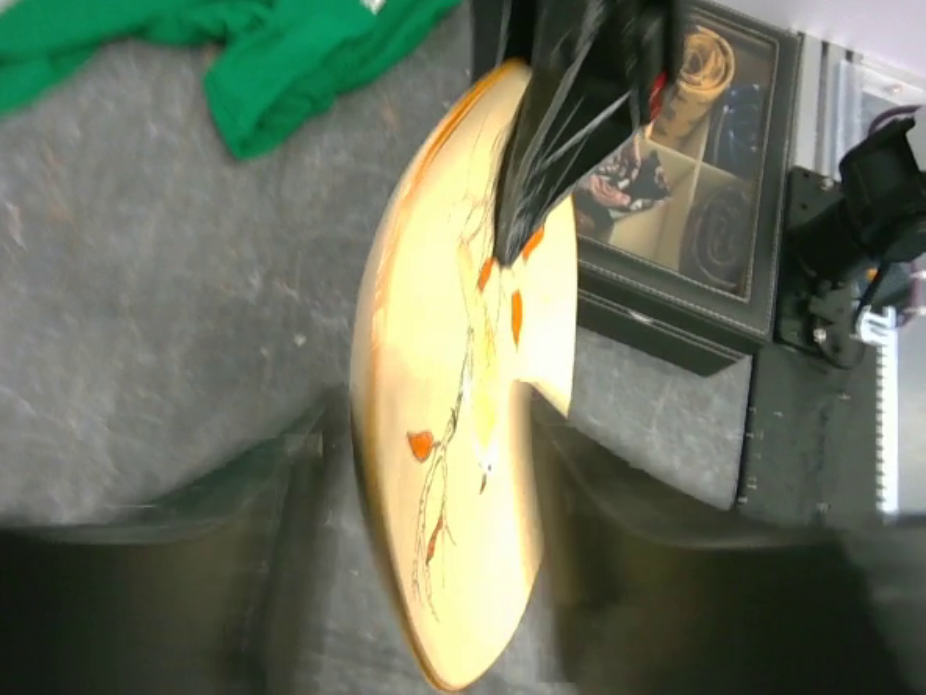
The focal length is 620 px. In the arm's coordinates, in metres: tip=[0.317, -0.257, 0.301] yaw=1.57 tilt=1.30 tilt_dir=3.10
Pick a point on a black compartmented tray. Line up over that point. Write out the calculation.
Black compartmented tray: at (681, 213)
Where the gripper would land: (375, 524)
Gap right in the image ≈ 0.228 m
Gap up in the image ≈ 0.228 m
Image right, in the arm's axes = (cos(yaw), sin(yaw)) = (cos(1.57), sin(1.57)) = (0.001, 1.000)
Image up, in the arm's axes = (-sin(yaw), cos(yaw)) = (-1.000, 0.001)
Move = gap right × image right + gap up × image up = 0.228 × (0.001, 1.000) + 0.228 × (-1.000, 0.001) = (-0.228, 0.228) m
Goal = tip + move = (0.317, -0.257) + (-0.228, 0.228) = (0.089, -0.029) m
Distance to move = √((-0.228)² + 0.228²) = 0.322 m
Lined up before the move (within 0.02 m)? 0.322 ≥ 0.02, so no
